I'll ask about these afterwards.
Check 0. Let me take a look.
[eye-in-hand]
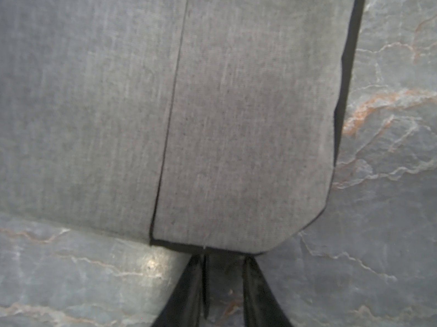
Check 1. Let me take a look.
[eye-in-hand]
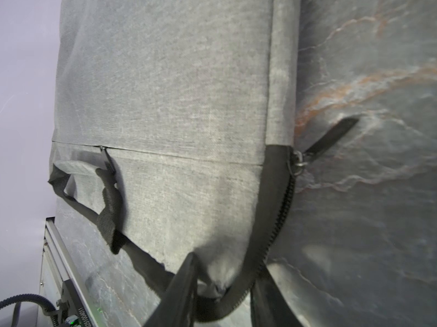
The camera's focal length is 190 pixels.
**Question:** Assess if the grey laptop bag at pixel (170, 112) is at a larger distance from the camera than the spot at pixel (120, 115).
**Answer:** Nope.

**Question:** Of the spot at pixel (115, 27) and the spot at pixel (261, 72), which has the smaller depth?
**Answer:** The spot at pixel (261, 72).

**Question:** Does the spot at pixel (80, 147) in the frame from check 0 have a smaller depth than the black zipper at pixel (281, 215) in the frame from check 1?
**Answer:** Yep.

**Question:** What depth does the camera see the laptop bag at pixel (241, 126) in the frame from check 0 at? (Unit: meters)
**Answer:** ~0.08 m.

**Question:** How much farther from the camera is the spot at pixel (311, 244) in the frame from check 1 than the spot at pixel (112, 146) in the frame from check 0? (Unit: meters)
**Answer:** 0.02 m.

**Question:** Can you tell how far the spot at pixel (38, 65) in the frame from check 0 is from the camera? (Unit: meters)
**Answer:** ~0.07 m.

